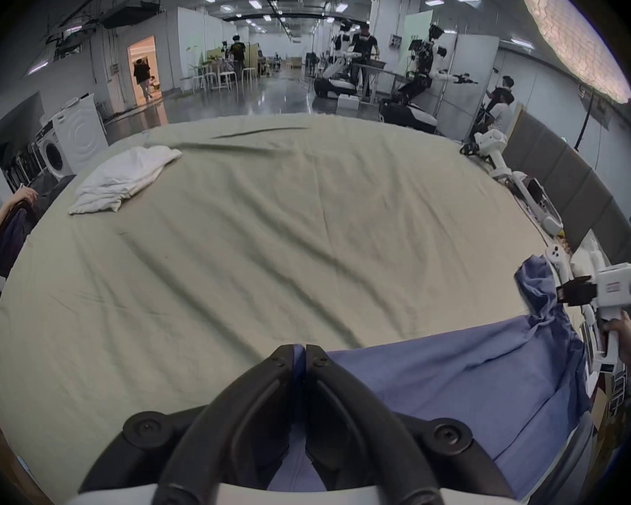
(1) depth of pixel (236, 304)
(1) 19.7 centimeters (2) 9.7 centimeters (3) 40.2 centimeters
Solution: (1) 19.7 centimeters
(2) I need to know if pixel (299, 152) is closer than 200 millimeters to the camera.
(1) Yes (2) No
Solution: (2) No
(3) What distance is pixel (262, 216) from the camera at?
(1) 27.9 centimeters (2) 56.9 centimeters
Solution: (1) 27.9 centimeters
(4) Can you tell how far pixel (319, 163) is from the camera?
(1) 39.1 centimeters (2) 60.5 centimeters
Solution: (1) 39.1 centimeters
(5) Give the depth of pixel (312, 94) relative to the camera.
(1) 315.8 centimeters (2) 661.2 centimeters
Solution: (1) 315.8 centimeters
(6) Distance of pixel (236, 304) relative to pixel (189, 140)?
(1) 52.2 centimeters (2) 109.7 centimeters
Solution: (1) 52.2 centimeters
